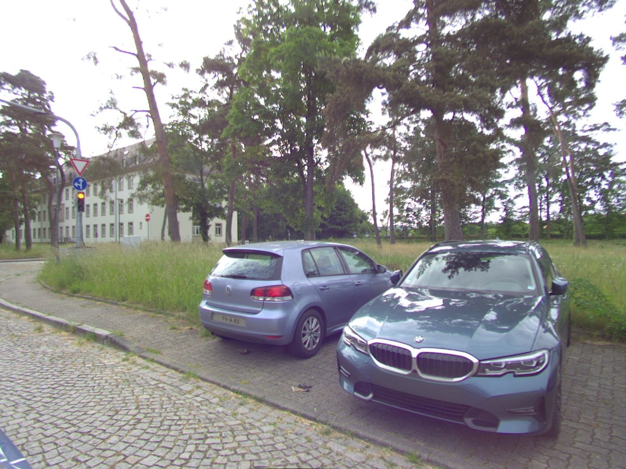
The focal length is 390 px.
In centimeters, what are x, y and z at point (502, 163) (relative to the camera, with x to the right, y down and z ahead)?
(461, -167, 970)

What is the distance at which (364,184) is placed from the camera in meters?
23.1

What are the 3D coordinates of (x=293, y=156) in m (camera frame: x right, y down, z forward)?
(-1.26, -4.80, 24.64)

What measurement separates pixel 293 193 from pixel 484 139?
16.7 meters

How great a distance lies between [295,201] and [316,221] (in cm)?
300

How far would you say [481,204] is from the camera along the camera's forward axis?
1115 centimetres

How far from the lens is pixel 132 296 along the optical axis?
333 inches

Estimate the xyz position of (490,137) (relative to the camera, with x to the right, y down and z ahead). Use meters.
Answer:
(4.08, -2.19, 9.21)

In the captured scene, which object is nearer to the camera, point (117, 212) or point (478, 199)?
point (478, 199)

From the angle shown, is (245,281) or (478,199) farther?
(478,199)

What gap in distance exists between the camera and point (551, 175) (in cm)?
4894

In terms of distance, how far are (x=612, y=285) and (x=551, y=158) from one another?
156ft

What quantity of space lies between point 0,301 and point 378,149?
9887 mm

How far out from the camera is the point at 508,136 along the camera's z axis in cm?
1073

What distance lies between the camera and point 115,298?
8.64 m

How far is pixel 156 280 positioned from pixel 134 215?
5374 cm

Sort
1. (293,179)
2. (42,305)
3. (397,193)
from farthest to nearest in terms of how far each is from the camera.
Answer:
(397,193), (293,179), (42,305)

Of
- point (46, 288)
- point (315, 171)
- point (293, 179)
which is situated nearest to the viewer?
point (46, 288)

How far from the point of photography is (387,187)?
178ft

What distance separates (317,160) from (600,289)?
845 inches

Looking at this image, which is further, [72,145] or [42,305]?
[72,145]

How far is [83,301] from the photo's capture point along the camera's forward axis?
360 inches

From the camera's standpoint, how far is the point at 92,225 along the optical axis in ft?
214
